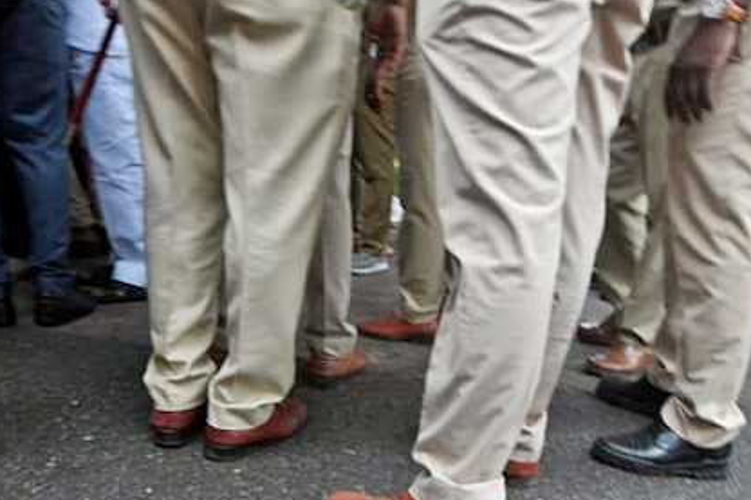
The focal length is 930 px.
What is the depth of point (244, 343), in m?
1.50
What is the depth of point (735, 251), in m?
1.55
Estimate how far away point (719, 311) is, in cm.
157.4
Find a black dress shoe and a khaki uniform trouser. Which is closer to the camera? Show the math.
Black dress shoe: pixel (663, 455), depth ≈ 164.3 cm
Khaki uniform trouser: pixel (520, 92), depth ≈ 111.3 cm
Comparison: 111.3 < 164.3
Closer: khaki uniform trouser
